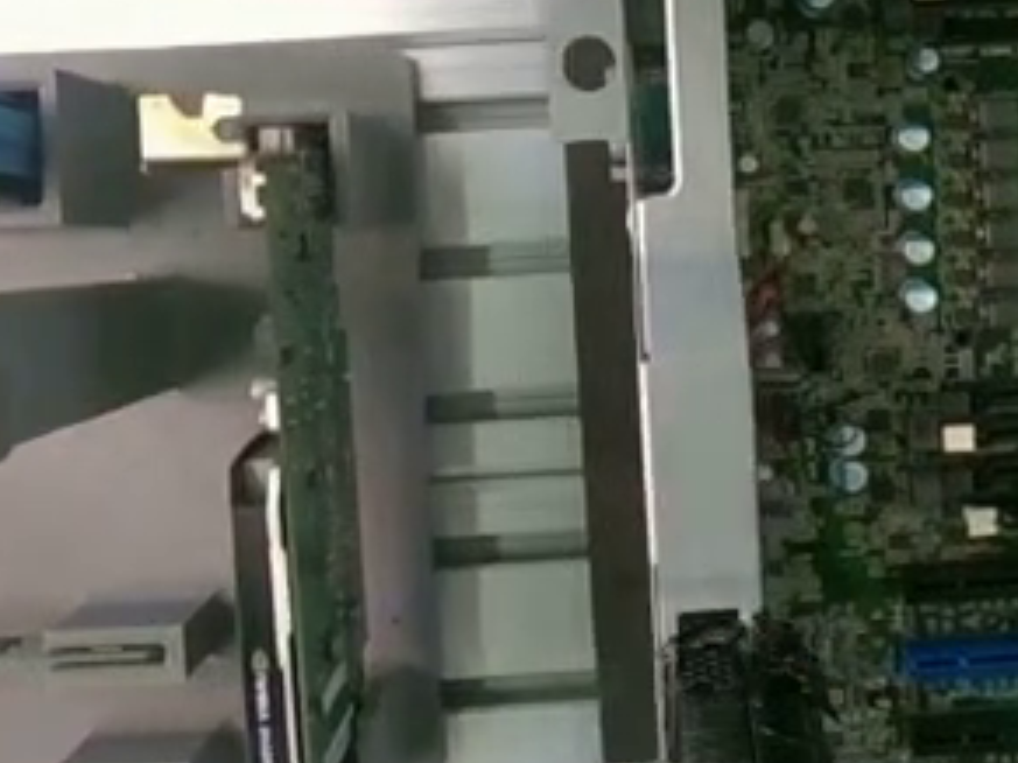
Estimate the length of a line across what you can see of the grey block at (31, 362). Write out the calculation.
Real span ≈ 2.7 cm
Endpoints: (24, 292), (39, 435)
Span in the image = √((39 - 24)² + (435 - 292)²) = 144 px
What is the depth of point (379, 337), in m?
0.37
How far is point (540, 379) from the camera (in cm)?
37.8
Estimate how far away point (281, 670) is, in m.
0.30
